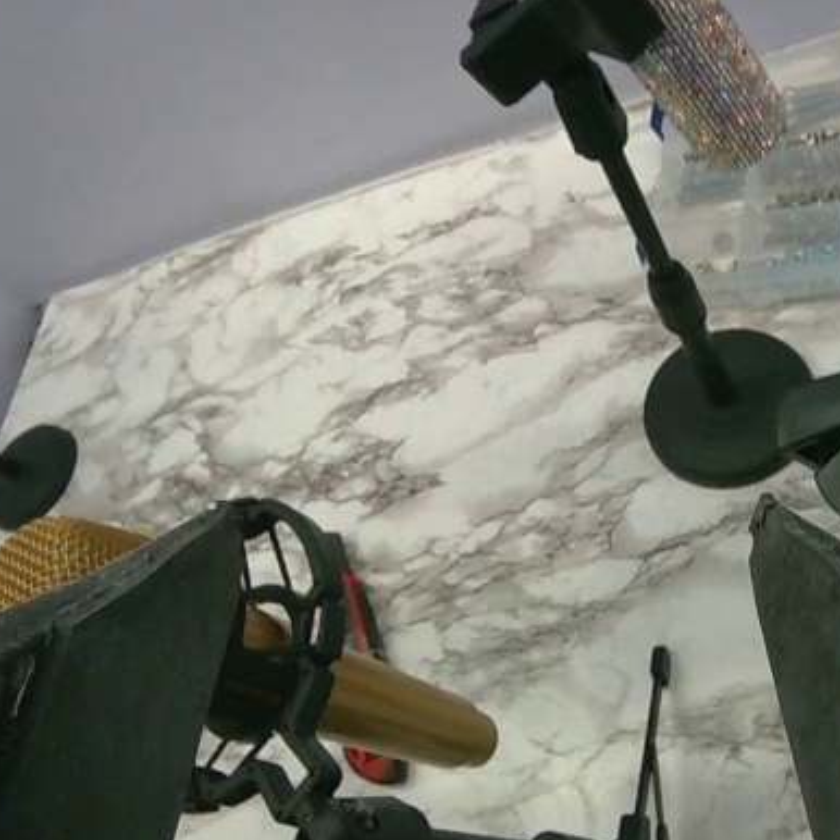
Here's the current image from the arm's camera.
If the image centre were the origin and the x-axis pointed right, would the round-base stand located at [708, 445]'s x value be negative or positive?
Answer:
positive
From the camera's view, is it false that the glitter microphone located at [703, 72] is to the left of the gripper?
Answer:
yes
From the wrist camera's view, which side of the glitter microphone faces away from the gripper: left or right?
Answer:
right
